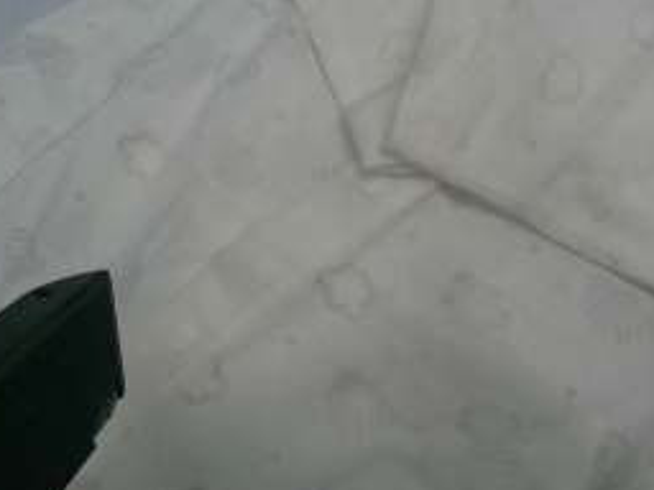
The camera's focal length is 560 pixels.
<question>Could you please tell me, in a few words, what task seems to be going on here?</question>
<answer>Handling or folding cloth</answer>
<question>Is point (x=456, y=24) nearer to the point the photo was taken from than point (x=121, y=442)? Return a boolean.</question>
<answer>false</answer>
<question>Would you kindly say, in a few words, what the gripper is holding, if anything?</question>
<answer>Nothing that can be seen</answer>
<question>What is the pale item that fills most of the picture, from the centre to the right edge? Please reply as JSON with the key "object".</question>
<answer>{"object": "white patterned fabric"}</answer>
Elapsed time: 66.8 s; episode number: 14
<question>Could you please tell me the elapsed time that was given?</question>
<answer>The elapsed time given is 66.8 s.</answer>
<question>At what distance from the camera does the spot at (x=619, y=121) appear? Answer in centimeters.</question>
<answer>15.8</answer>
